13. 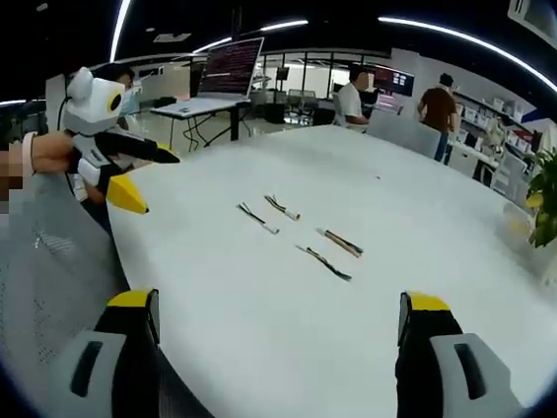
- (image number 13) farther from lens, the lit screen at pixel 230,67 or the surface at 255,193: the lit screen at pixel 230,67
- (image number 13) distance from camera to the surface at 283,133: 89.0 cm
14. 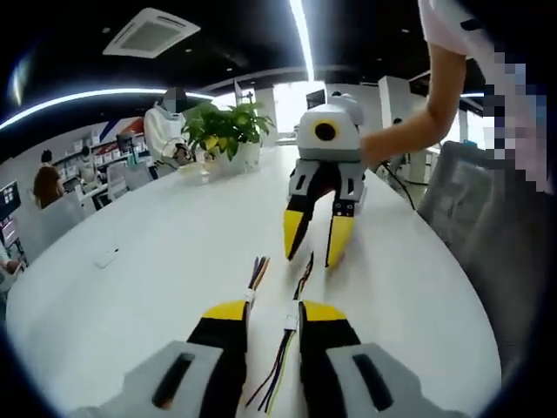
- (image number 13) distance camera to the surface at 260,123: 471.4 cm
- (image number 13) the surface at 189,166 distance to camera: 53.6 cm
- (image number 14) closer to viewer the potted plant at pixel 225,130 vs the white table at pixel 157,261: the white table
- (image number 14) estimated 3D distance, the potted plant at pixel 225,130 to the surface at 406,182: 367.0 cm
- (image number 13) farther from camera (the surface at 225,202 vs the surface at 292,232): the surface at 225,202
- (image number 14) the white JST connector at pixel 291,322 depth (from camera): 14.8 cm
